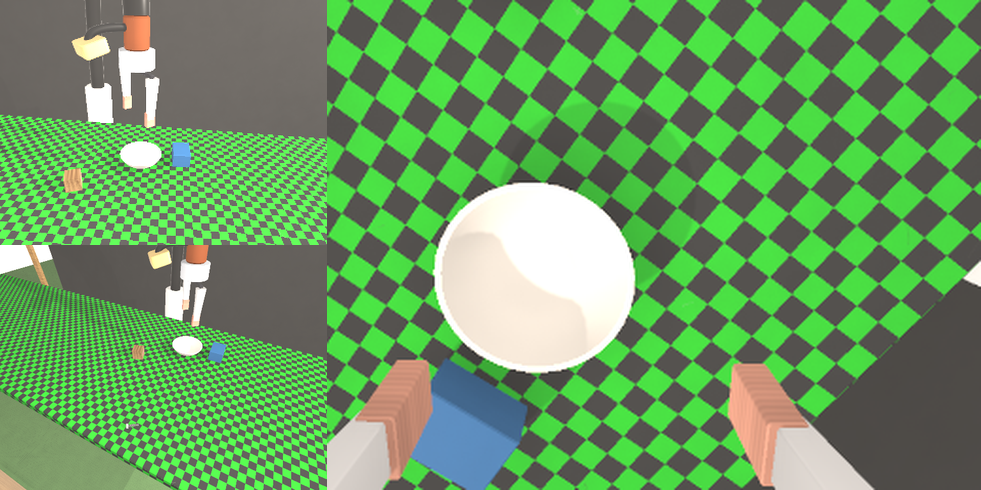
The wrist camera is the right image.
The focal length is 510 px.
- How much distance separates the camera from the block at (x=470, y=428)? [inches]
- Estimated at 8.9 in.
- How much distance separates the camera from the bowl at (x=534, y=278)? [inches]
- Estimated at 9.3 in.
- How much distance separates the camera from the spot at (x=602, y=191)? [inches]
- Estimated at 9.2 in.
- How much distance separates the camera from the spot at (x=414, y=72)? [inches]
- Estimated at 8.2 in.
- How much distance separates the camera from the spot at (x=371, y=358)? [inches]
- Estimated at 9.6 in.
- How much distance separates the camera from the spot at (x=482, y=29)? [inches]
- Estimated at 8.2 in.
